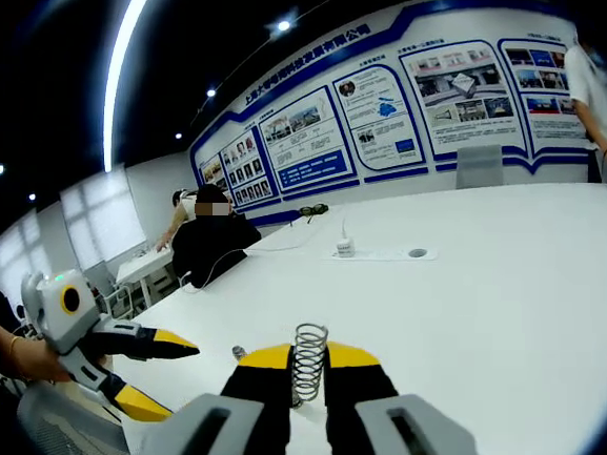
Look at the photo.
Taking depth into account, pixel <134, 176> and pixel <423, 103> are 5.05 m apart.
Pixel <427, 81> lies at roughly 1.43 m from the camera.
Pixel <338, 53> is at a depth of 1.79 m.
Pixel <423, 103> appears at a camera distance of 1.56 m.
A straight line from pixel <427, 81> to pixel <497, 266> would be 1.98 m long.
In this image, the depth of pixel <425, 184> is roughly 1.88 m.
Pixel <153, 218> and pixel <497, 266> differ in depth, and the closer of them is pixel <497, 266>.
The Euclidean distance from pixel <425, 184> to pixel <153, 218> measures 4.73 m.
